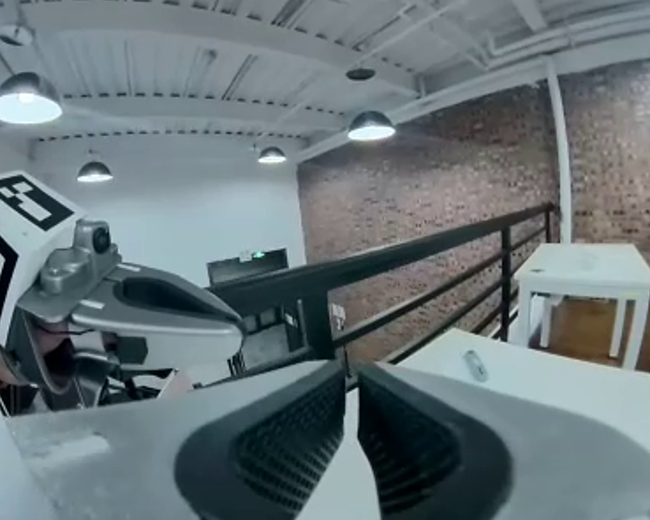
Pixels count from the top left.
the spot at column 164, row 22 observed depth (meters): 1.47
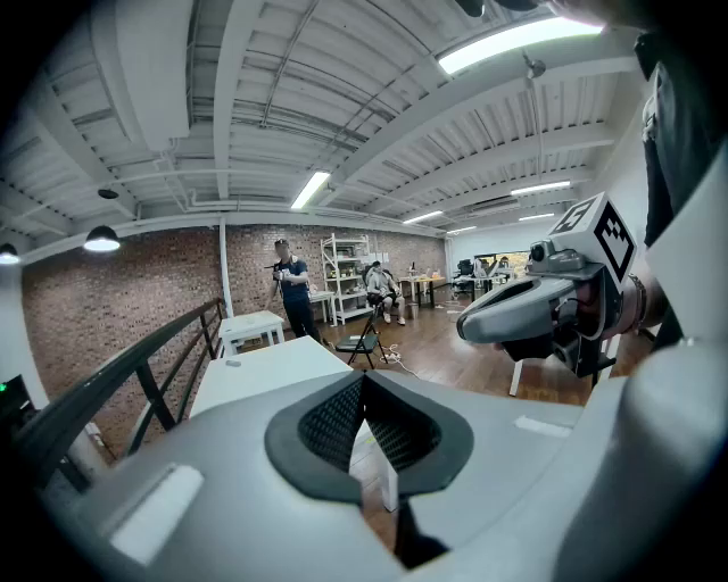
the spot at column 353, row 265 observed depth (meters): 4.41
